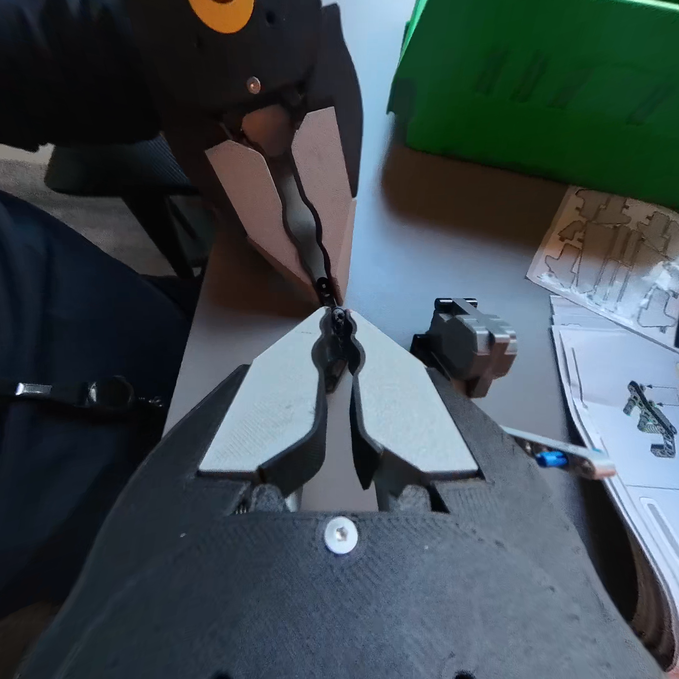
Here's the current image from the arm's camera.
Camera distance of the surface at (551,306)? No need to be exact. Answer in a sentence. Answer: The surface at (551,306) sits about 20 centimeters away.
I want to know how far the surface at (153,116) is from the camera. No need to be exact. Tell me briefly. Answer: Close to 24 centimeters.
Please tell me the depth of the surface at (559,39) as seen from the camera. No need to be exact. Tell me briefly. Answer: Depth: 15 centimeters.
